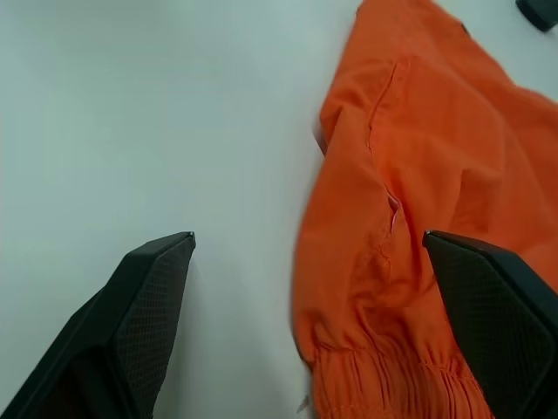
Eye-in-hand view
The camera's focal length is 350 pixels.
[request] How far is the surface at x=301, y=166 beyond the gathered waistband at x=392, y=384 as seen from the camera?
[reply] 59 mm
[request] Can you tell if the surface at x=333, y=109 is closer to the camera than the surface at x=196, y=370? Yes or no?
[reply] No
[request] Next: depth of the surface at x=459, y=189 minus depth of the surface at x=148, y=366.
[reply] 100 mm
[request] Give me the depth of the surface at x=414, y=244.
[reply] 136 mm
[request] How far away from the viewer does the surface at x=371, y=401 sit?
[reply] 106 mm
